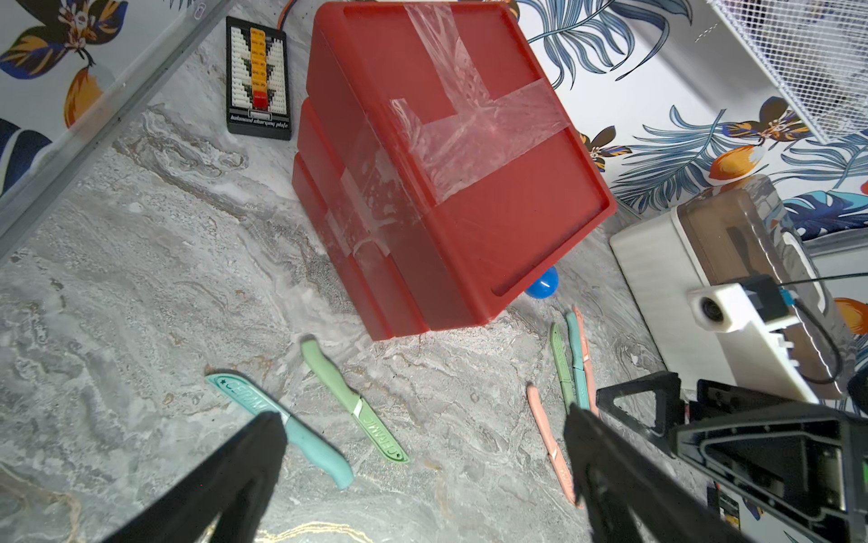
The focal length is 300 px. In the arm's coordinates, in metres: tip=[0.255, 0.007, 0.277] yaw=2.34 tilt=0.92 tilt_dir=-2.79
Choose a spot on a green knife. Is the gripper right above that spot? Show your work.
Green knife: pixel (321, 364)
Going straight down, the gripper lands at: (308, 391)
Offset right in the picture ≈ 0.007 m
Offset up in the picture ≈ 0.025 m
Picture right, in the arm's axes = (cos(yaw), sin(yaw)) = (cos(2.34), sin(2.34)) = (-0.696, 0.718)
Picture up, in the arm's axes = (-sin(yaw), cos(yaw)) = (-0.718, -0.696)
Move = offset right × picture right + offset up × picture up = 0.007 × (-0.696, 0.718) + 0.025 × (-0.718, -0.696) = (-0.023, -0.012) m
Goal = tip + move = (0.255, 0.007) + (-0.023, -0.012) = (0.232, -0.005) m
Distance to move = √((-0.023)² + (-0.012)²) = 0.026 m
Lined up (within 0.02 m)? 0.026 ≥ 0.02, so no
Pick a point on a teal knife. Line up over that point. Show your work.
Teal knife: pixel (230, 383)
Going straight down, the gripper lands at: (308, 391)
Offset right in the picture ≈ -0.071 m
Offset up in the picture ≈ 0.009 m
Picture right, in the arm's axes = (cos(yaw), sin(yaw)) = (cos(2.34), sin(2.34)) = (-0.696, 0.718)
Picture up, in the arm's axes = (-sin(yaw), cos(yaw)) = (-0.718, -0.696)
Move = offset right × picture right + offset up × picture up = -0.071 × (-0.696, 0.718) + 0.009 × (-0.718, -0.696) = (0.043, -0.057) m
Goal = tip + move = (0.255, 0.007) + (0.043, -0.057) = (0.298, -0.050) m
Distance to move = √(0.043² + (-0.057)²) = 0.071 m
Lined up to begin with (within 0.02 m)? 0.071 ≥ 0.02, so no
